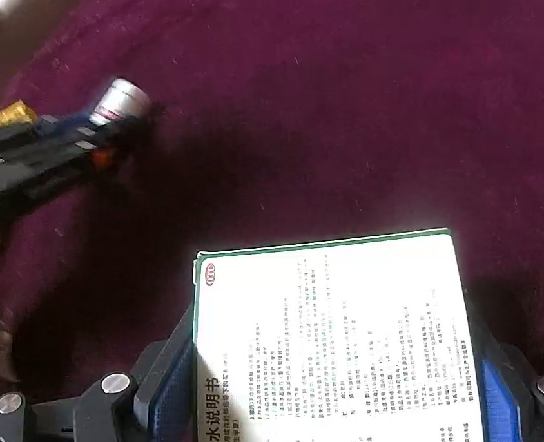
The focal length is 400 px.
Give me the depth of the white printed box at (336,399).
8.0 centimeters.
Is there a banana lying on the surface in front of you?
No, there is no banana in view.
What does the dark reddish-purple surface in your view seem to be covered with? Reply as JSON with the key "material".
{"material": "fabric"}
Tell me the distance between the camera and the surface at (175,189).
21.9 centimeters.
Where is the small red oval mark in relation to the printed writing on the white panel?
The red oval mark is in the top left corner of the white panel, above the large characters running down its left side.
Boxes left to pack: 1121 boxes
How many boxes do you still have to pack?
You still have 1121 boxes left to pack.
In this picture, how far from the camera is the surface at (57,240)?
26.2 centimeters.
